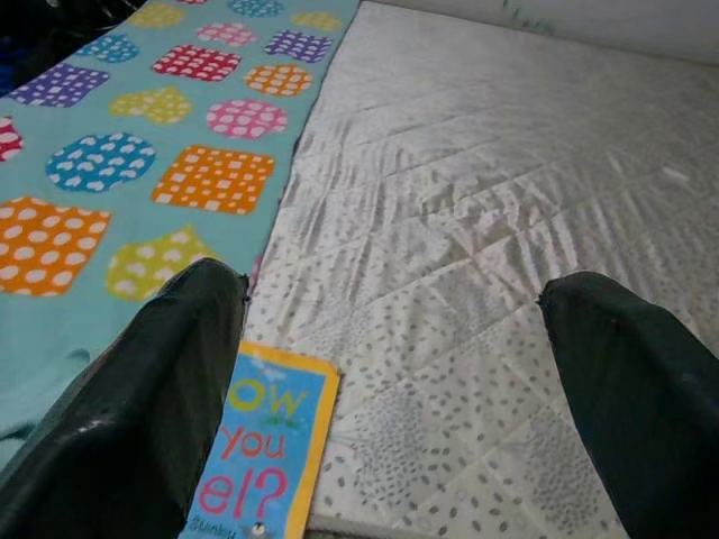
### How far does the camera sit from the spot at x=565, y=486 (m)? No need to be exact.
~0.39m

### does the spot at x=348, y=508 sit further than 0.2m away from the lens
Yep

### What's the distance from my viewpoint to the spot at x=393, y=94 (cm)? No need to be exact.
~88cm

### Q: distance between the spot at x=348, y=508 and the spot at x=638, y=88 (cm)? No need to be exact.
~117cm

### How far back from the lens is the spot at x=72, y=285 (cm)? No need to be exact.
~47cm

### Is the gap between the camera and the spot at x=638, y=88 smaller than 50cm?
Nope

